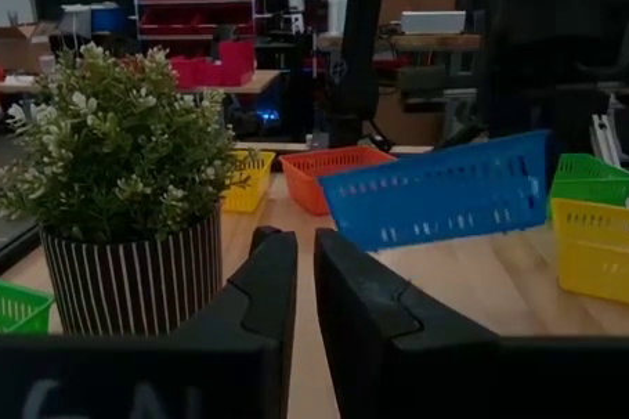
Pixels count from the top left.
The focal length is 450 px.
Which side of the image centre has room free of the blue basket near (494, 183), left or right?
left

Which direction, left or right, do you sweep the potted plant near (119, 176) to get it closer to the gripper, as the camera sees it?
right

